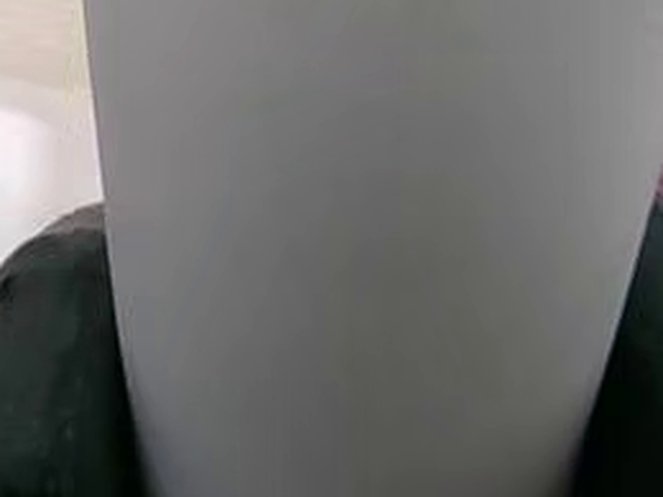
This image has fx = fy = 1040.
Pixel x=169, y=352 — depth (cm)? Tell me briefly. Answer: 6.6 cm.
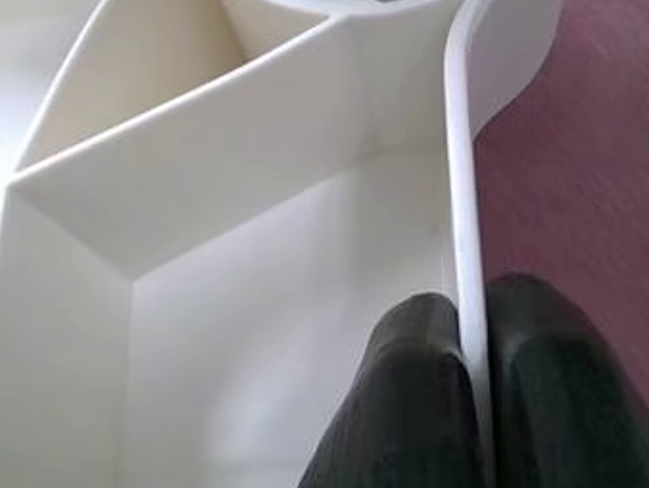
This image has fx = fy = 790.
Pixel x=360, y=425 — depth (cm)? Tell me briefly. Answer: 6.6 cm.
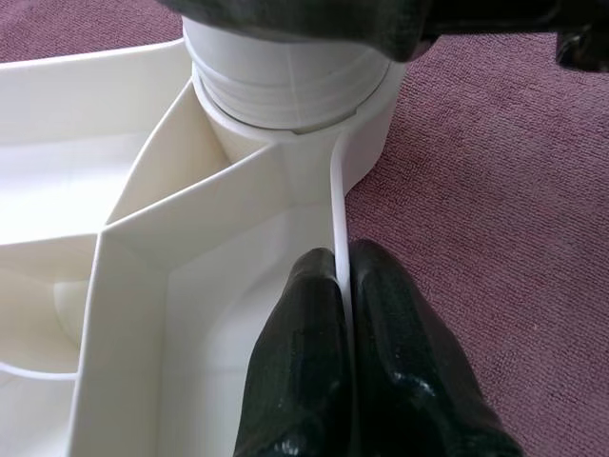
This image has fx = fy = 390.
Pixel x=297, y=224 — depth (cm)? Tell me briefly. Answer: 14.3 cm.
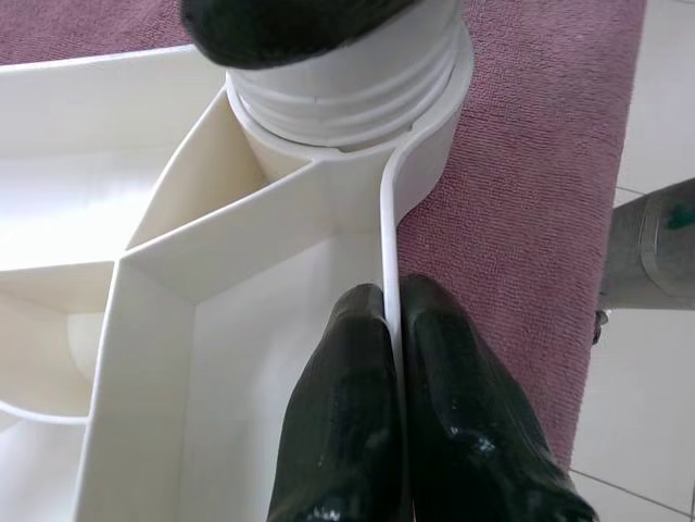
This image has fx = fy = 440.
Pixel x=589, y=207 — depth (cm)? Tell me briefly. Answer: 13.7 cm.
